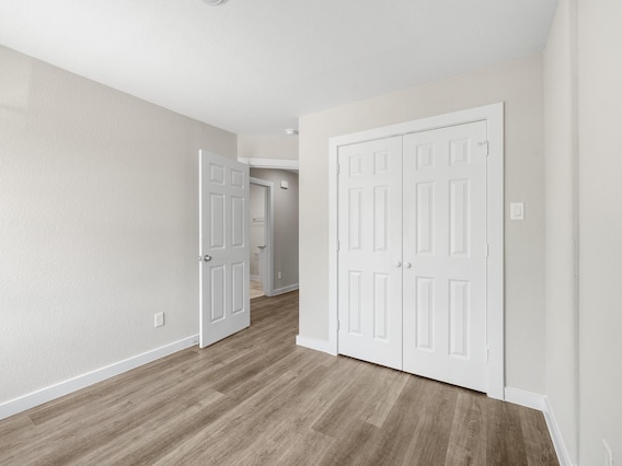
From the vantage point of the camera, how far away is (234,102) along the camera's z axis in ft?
8.85

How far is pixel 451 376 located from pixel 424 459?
872mm

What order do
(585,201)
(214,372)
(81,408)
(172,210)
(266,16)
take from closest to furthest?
(585,201), (266,16), (81,408), (214,372), (172,210)

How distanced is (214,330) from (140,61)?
8.18ft

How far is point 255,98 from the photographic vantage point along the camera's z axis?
8.63ft

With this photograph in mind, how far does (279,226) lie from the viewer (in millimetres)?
5430

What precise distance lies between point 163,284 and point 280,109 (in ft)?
6.90

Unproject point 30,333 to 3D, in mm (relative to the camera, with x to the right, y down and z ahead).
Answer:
(-1956, 697, 1955)

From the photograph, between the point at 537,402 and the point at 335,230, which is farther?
the point at 335,230

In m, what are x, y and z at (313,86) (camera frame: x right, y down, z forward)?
(0.02, -1.21, 2.40)

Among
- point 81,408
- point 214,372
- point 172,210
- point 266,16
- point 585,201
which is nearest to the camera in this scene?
point 585,201

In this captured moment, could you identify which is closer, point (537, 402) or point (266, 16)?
point (266, 16)

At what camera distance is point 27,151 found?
1944 mm

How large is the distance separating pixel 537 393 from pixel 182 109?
3.74 m

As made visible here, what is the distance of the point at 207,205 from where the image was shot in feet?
9.75

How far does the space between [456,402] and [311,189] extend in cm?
213

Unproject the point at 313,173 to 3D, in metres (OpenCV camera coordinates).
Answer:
(0.02, -0.61, 2.97)

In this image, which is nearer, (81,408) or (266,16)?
(266,16)

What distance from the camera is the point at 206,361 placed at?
2666mm

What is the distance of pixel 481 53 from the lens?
1.97m

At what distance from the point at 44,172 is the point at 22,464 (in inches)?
70.5

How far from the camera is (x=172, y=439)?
1.66m

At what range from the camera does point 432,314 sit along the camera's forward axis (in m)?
2.34
